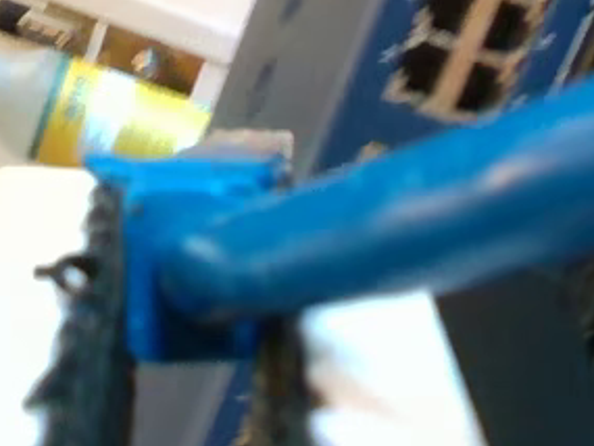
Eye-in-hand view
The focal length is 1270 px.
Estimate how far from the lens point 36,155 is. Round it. 83 centimetres
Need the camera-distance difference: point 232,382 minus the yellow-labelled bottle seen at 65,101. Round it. -51 centimetres
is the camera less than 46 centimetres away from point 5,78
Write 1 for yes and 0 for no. 0
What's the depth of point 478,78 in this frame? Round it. 30 centimetres
